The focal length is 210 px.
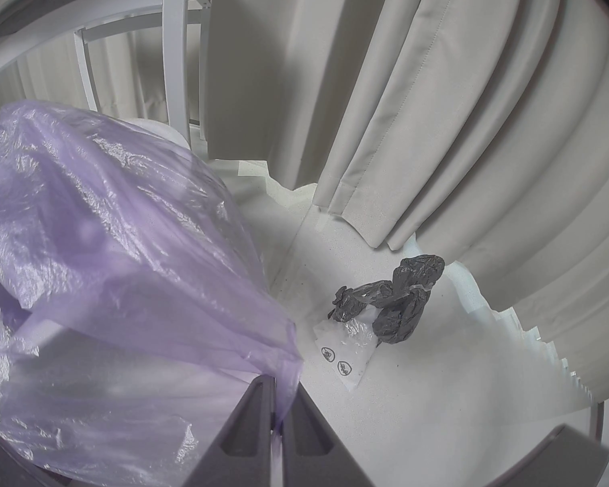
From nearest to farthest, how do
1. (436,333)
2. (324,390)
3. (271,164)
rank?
(324,390) → (436,333) → (271,164)

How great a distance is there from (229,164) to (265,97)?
0.666 ft

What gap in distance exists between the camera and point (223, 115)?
41.1cm

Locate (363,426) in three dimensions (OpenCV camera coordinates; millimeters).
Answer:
(101, 270, 241)

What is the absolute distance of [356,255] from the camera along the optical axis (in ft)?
1.46

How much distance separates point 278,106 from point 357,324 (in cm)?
43.5

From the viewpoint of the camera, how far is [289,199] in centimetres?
50.0

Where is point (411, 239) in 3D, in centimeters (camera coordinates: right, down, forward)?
(27.8, -1.5, 52.0)

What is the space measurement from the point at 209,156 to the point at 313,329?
1.549 feet

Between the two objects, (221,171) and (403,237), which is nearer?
(403,237)

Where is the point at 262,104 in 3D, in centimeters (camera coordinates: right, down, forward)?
(-8.4, -31.3, 41.7)

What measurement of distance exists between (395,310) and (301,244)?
0.787ft

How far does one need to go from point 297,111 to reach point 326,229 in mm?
249

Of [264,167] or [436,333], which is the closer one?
[436,333]

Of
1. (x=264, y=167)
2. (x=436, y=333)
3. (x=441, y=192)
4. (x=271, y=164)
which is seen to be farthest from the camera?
(x=264, y=167)

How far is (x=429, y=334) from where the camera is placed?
380 millimetres

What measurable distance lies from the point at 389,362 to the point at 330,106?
0.46 m

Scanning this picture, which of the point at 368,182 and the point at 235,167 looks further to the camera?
the point at 235,167

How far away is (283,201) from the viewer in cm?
49.0

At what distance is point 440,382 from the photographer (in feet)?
1.05

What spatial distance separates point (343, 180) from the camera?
395 mm

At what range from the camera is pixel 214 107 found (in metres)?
0.39

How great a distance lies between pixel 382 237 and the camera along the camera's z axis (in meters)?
0.41
